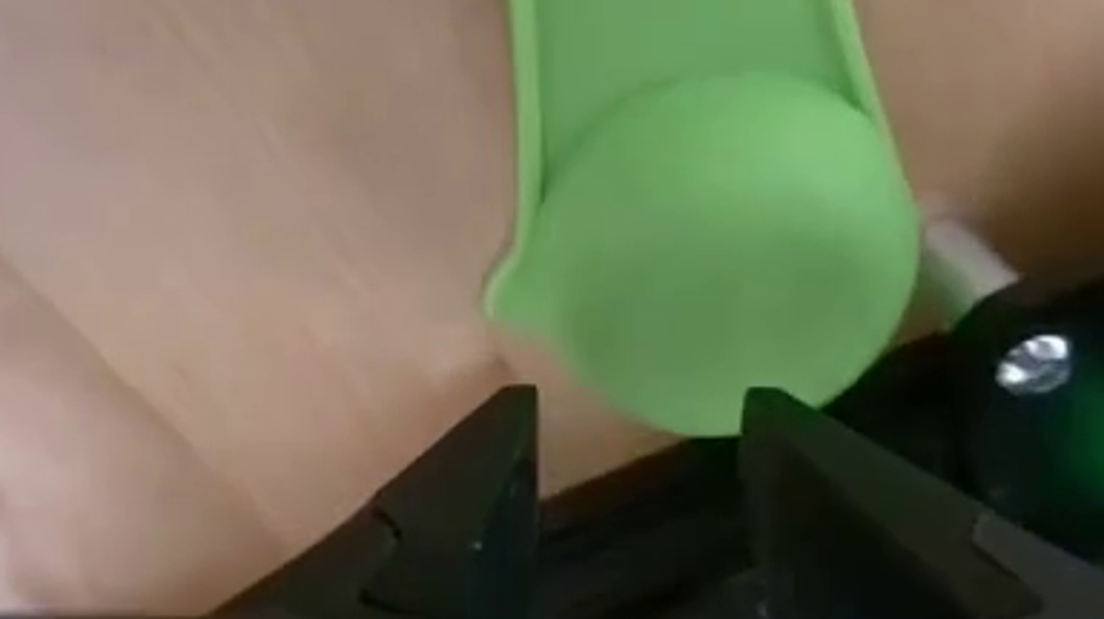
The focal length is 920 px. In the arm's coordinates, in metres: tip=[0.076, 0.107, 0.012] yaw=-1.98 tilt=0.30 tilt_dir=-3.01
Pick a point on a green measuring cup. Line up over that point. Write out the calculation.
Green measuring cup: at (709, 245)
Where the gripper would land: (614, 314)
Error right in the image ≈ 0.012 m
Error up in the image ≈ 0.010 m
Image right, in the arm's axes = (cos(yaw), sin(yaw)) = (cos(-1.98), sin(-1.98)) = (-0.398, -0.917)
Image up, in the arm's axes = (-sin(yaw), cos(yaw)) = (0.917, -0.398)
Move = error right × image right + error up × image up = 0.012 × (-0.398, -0.917) + 0.010 × (0.917, -0.398) = (0.004, -0.015) m
Target = tip + move = (0.076, 0.107) + (0.004, -0.015) = (0.080, 0.092) m
Length of the move = √(0.004² + (-0.015)²) = 0.016 m
Lined up already (within 0.02 m)? 0.016 < 0.02, so yes
